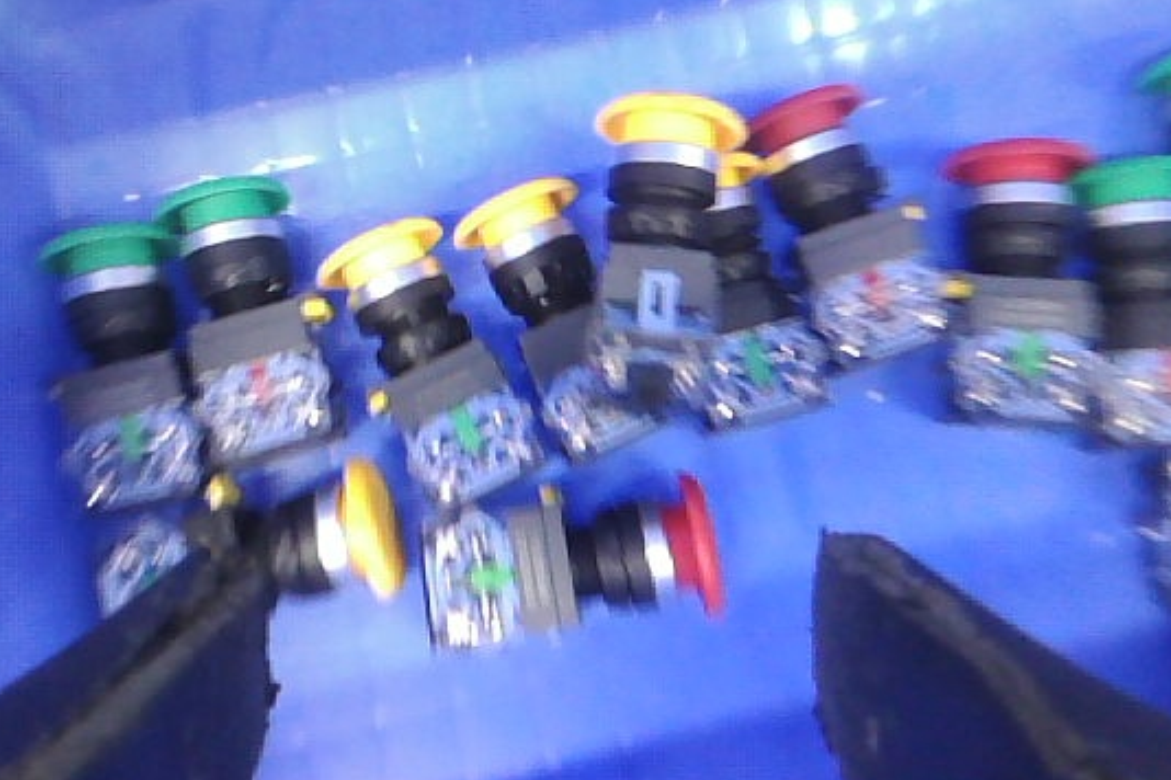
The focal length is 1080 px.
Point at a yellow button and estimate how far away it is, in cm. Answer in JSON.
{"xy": [398, 244], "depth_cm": 28.7}
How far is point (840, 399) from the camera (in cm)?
30.8
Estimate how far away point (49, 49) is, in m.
0.332
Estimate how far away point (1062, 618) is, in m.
0.294
